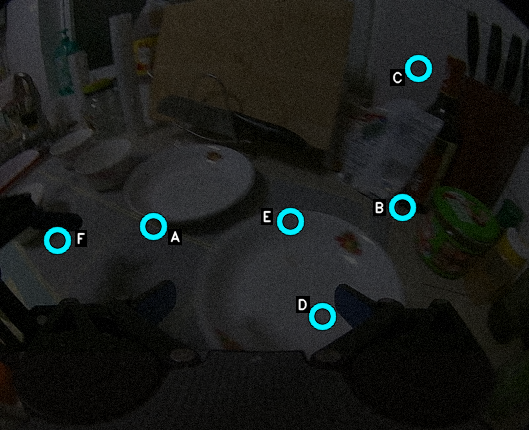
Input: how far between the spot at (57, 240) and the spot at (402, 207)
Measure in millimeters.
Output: 522 mm
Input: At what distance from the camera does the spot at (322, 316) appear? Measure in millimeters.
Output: 215 mm
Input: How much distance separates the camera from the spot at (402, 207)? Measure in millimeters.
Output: 334 mm
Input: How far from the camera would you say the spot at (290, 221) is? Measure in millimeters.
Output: 261 mm
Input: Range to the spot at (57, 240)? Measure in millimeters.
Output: 269 mm
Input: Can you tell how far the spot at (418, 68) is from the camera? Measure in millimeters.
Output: 274 mm
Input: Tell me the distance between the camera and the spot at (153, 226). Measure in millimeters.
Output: 296 mm
